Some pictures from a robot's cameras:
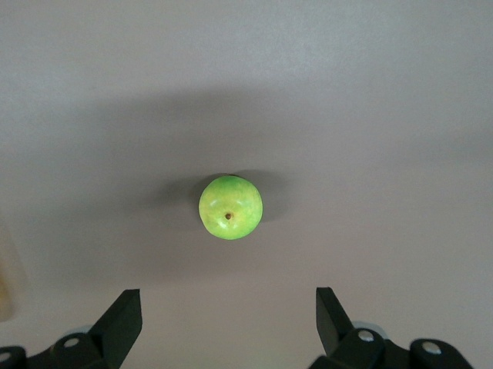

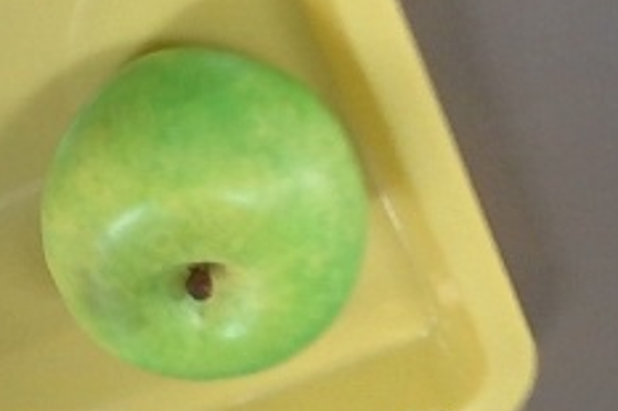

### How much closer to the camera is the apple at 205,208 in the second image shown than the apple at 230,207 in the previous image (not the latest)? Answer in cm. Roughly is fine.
13 cm

